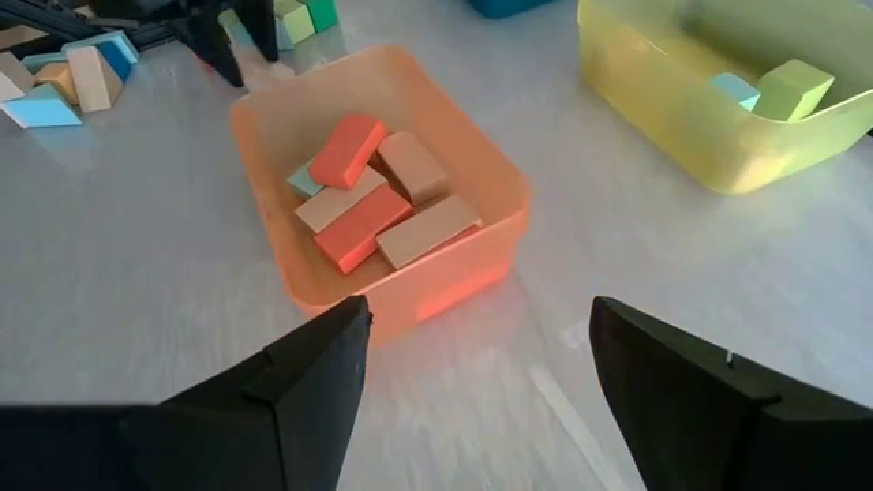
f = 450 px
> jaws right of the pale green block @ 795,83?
no
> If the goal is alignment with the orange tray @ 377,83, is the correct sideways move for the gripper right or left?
left
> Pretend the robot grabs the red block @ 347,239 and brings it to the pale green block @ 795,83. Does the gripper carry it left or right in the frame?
right
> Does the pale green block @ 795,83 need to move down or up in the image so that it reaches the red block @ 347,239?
down
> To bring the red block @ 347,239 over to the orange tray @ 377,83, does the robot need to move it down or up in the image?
up
